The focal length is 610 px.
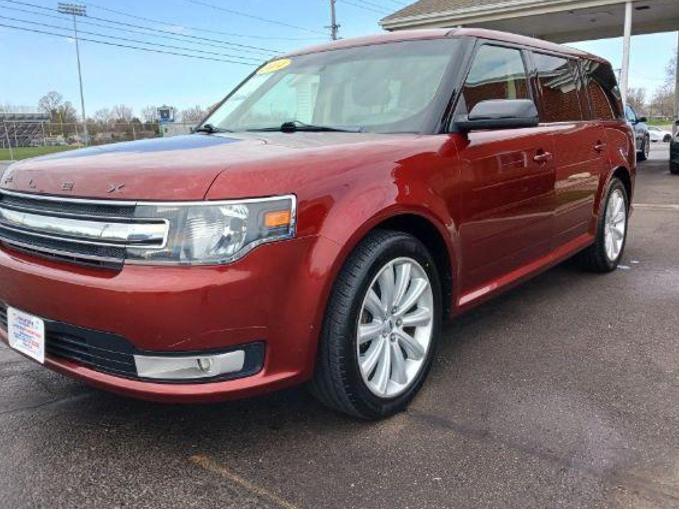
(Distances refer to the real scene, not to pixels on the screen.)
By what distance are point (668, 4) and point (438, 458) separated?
17.1 meters

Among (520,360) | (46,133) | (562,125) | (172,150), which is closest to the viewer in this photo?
(172,150)

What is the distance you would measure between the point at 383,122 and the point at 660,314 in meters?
2.40

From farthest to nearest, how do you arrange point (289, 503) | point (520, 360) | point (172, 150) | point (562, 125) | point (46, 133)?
point (46, 133) > point (562, 125) > point (520, 360) > point (172, 150) > point (289, 503)

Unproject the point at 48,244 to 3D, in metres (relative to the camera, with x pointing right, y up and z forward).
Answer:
(-1.13, 0.04, 2.38)

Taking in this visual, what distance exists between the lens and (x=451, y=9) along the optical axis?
16.7 m

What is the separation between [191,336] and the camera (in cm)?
210

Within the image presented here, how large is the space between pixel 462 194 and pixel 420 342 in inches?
29.3

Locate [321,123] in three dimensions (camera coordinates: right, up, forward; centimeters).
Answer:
(-9, 71, 328)

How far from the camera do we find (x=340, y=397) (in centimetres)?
250

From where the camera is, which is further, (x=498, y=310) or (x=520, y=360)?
(x=498, y=310)

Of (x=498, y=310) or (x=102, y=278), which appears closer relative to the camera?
(x=102, y=278)

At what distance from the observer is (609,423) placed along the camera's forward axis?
2650mm

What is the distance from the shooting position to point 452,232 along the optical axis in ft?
9.68

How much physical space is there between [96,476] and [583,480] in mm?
1803

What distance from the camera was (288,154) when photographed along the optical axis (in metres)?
2.41

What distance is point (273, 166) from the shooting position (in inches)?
88.9

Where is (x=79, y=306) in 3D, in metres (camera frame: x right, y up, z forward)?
(-0.93, -0.19, 2.19)

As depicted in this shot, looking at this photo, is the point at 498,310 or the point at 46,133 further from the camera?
the point at 46,133

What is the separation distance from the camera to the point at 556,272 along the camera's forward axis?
5.24 meters

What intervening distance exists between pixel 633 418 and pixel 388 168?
1528 millimetres

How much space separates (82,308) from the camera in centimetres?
219

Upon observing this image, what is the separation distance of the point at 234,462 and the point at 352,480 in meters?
0.48
